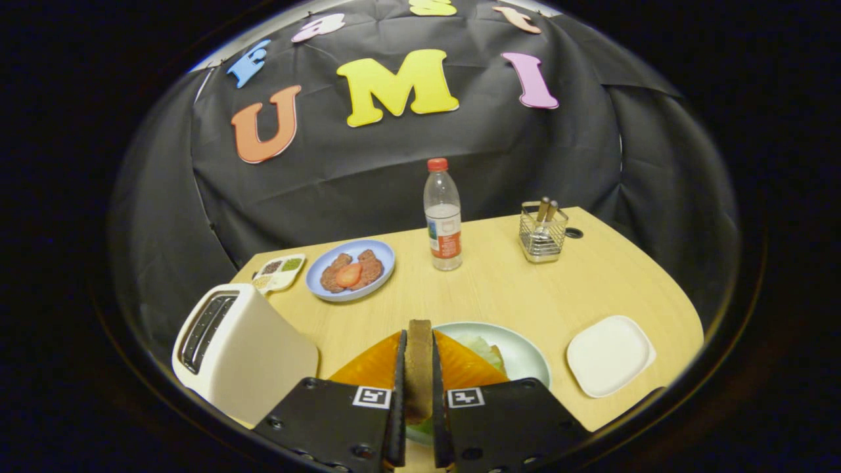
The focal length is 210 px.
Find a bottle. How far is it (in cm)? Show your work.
Position in the image: (442, 205)
Edges: (425, 214), (460, 213)
Apparent size = √((460 − 425)² + (214 − 213)²) = 35 px
Physical size ≈ 5.9 cm
Distance = focal length × physical size / apparent size = 210 × 5.9 / 35 = 35.4 cm
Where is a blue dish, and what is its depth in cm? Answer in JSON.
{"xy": [355, 247], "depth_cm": 50.0}
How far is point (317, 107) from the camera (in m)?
0.464
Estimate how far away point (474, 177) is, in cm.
64.7
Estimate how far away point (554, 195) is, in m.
0.690
